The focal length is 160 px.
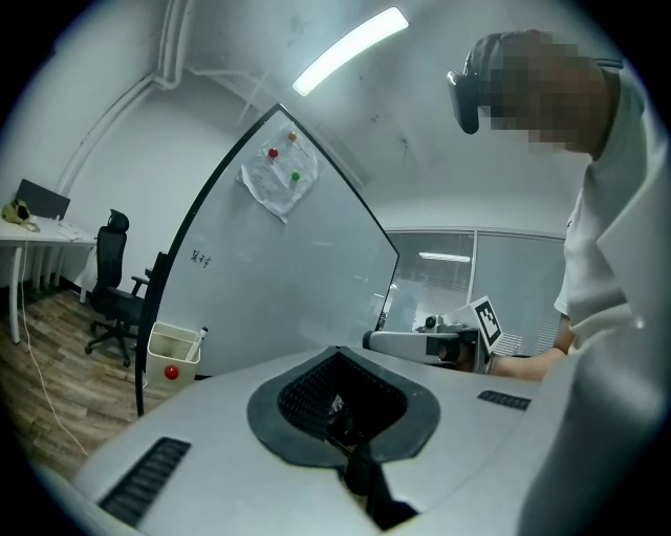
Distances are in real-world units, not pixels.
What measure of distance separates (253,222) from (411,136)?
2.61m

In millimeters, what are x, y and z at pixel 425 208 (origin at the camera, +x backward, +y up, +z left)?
(-1928, 836, -1224)

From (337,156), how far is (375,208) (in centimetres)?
111.9

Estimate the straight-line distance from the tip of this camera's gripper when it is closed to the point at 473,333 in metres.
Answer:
0.15

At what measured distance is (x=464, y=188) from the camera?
161.7 centimetres

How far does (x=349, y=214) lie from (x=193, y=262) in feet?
2.05

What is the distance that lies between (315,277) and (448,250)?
1.69 meters

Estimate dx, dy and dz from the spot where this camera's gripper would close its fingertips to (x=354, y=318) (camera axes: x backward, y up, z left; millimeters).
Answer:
(-770, -229, -102)

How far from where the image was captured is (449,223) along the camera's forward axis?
1658mm

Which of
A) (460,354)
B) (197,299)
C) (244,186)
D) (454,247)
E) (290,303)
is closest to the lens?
(460,354)

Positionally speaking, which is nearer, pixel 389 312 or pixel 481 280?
pixel 481 280

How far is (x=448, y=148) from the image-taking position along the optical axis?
5.428ft

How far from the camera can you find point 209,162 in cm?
149.9

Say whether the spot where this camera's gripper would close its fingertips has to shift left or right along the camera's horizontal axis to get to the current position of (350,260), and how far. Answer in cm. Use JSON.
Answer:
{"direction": "right", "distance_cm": 6.5}

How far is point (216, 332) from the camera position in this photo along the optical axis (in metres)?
0.37

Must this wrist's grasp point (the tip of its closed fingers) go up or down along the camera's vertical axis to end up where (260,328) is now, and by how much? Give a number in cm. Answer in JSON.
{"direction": "down", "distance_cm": 13.8}

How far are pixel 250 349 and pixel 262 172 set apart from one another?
0.55m

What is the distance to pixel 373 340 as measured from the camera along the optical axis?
155 mm

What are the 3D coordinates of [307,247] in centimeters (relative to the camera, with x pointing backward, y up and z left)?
(-56.9, 8.1, 10.2)

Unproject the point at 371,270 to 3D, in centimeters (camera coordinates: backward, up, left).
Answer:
(-94.0, -0.6, -21.7)

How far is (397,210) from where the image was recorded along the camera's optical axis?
2.20m

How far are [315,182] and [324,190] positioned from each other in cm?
5.3

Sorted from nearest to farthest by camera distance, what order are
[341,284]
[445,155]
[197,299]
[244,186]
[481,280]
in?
[197,299] → [244,186] → [341,284] → [481,280] → [445,155]

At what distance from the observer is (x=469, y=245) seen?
1431 millimetres

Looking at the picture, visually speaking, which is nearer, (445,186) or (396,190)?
(445,186)

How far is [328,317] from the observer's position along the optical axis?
28.02 inches

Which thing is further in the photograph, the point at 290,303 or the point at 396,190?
the point at 396,190
